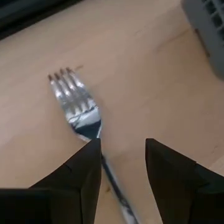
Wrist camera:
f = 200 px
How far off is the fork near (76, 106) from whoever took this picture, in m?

The depth is 0.132 m.

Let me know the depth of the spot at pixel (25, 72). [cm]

I'd say 13.5 cm.

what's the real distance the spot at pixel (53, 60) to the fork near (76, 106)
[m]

Around 0.037 m.

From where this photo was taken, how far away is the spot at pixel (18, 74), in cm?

That's 13.4 cm.

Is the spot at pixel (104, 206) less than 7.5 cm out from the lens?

nope

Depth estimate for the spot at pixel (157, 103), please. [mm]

About 148 mm from the camera.

